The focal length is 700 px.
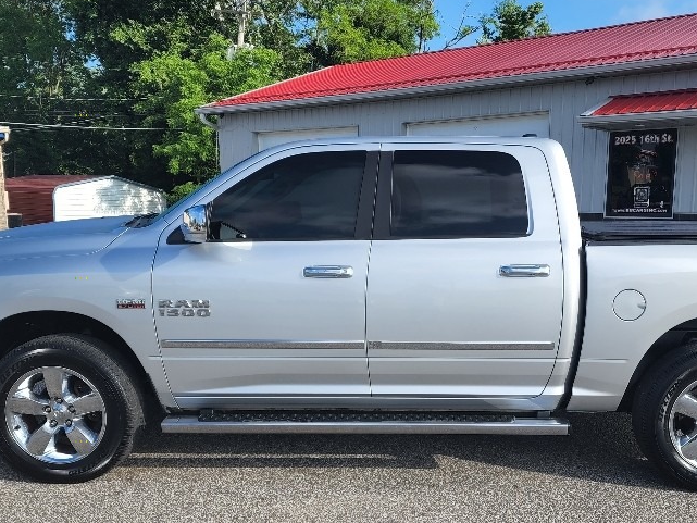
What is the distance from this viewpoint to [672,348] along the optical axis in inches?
150

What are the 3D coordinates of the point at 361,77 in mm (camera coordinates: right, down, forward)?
(426, -5280, 20655)

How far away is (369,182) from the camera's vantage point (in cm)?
404

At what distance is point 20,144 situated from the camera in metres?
50.9

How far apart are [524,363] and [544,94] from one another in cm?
1278

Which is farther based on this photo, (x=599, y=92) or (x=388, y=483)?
(x=599, y=92)

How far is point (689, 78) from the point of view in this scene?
13.4m

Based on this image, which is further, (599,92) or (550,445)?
(599,92)

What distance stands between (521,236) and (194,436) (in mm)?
2632

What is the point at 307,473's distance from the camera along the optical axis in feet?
13.3

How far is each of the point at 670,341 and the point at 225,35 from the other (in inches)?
1451

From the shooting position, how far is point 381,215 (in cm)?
396

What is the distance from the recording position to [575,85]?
14.8 meters

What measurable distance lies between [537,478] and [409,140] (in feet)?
6.94

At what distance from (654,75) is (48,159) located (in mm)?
45031

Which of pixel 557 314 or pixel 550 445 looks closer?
pixel 557 314

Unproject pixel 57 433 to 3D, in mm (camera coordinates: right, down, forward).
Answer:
(-1637, 978, 4051)

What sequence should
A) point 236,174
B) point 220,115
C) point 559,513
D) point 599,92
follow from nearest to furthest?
point 559,513 → point 236,174 → point 599,92 → point 220,115

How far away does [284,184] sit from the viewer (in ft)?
13.4

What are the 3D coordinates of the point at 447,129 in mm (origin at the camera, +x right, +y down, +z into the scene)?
(2403, -3145, 16870)

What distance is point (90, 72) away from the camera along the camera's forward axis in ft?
151

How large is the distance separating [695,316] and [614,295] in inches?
18.1

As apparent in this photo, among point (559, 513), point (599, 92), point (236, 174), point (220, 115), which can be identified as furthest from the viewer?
point (220, 115)
